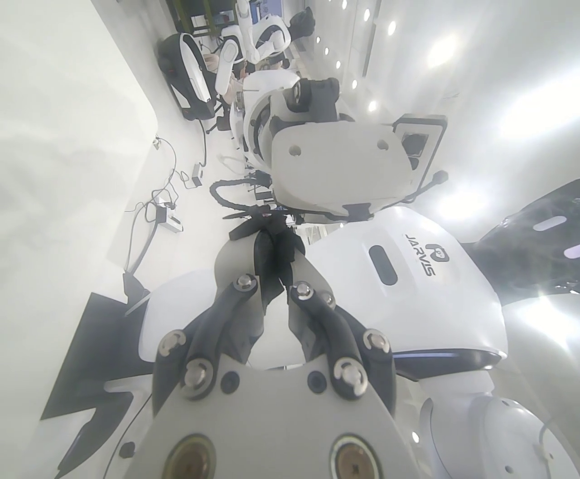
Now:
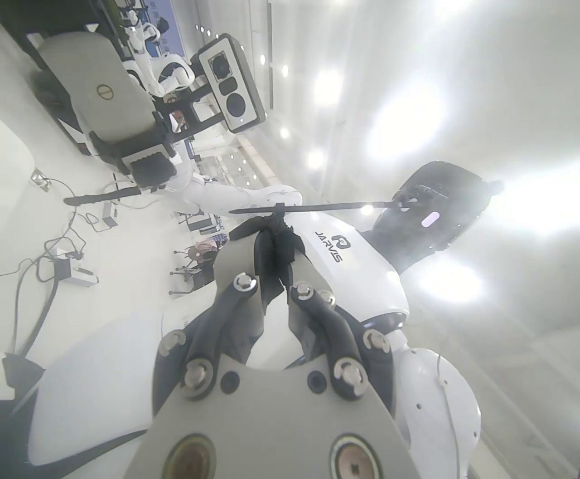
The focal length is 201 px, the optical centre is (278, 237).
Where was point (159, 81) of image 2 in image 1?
[256, 47]
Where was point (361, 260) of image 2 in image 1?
[459, 280]
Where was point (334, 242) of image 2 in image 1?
[428, 251]
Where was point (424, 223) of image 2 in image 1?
[568, 253]
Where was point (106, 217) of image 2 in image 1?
[194, 177]
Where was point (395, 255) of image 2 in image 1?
[506, 282]
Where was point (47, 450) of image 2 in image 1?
[150, 352]
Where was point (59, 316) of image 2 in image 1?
[155, 251]
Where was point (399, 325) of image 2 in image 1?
[487, 366]
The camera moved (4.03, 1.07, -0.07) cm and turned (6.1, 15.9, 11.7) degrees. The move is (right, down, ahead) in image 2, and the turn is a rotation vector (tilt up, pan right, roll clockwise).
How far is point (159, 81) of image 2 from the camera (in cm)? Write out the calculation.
Same point in image 1: (256, 47)
Lens distortion: small
With the camera's turn undone = (256, 47) rotated by (-6.1, -15.9, -11.7) degrees = (164, 82)
Parallax in x = 164 - 159 = 5 px, too small to triangulate
Estimated depth ≈ 190.7 cm
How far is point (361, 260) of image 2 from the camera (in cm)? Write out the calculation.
Same point in image 1: (459, 280)
Lens distortion: small
With the camera's turn undone = (459, 280) rotated by (-6.1, -15.9, -11.7) degrees = (384, 266)
Parallax in x = 384 - 361 = 23 px
Pixels from centre = 384 - 278 = 106 px
Depth = (focal length · move right - pixels from centre · move ahead) / parallax = (201 · 4.03 - 106 · (-0.07)) / 23 = (810.03 - (-7.42)) / 23 = 817.45 / 23 = 35.5 cm
